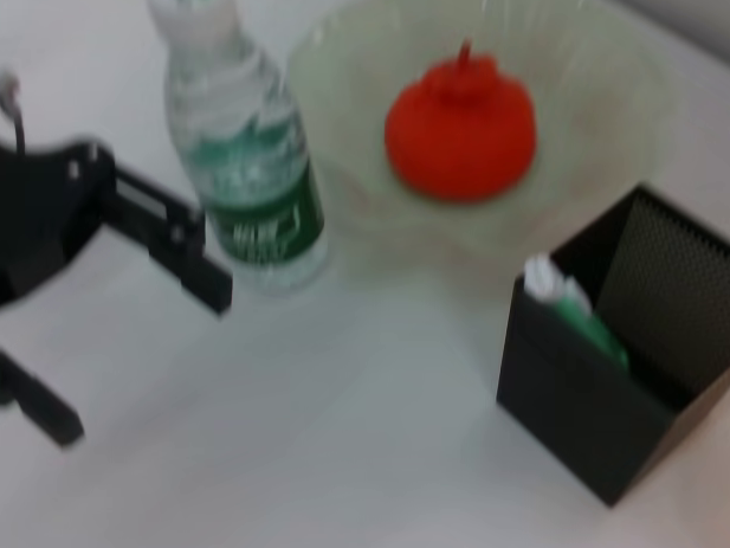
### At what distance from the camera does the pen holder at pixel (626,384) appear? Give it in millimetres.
239 mm

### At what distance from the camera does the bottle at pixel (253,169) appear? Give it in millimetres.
321 mm

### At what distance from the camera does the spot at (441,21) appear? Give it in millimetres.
467 mm

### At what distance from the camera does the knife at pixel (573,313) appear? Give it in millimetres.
263 mm

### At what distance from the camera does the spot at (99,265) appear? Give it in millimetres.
425 mm

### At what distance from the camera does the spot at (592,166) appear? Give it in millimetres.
414 mm

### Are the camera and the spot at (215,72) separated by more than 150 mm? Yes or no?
yes

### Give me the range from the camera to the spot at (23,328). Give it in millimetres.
405 mm

